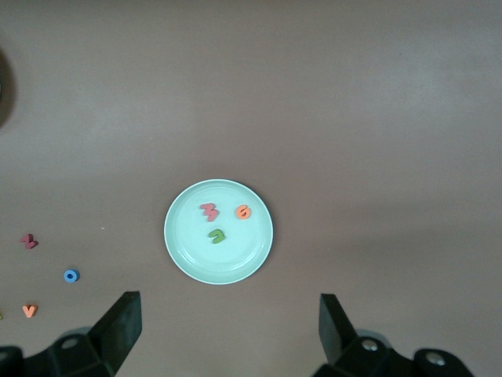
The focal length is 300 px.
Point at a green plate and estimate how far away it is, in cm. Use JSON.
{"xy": [234, 264], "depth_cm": 58.2}
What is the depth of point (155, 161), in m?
0.561
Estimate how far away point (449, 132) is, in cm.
55.2
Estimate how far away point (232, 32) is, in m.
0.529
